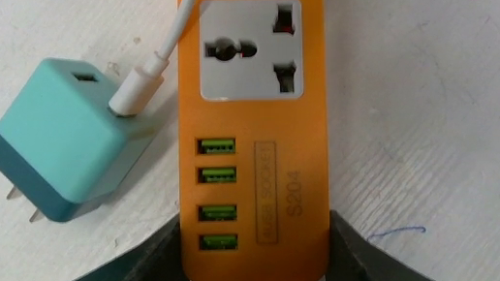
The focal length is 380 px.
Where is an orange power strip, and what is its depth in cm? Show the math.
Position in the image: (257, 163)
Edges: (180, 121), (326, 119)
Size in the image = √((326 - 180)² + (121 - 119)²) = 146 px
Real size ≈ 4.7 cm
Depth = focal length · real size / size in the image = 380 · 4.7 / 146 = 12.2 cm
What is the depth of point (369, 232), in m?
0.151
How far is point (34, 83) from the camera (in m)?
0.124
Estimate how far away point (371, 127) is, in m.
0.152
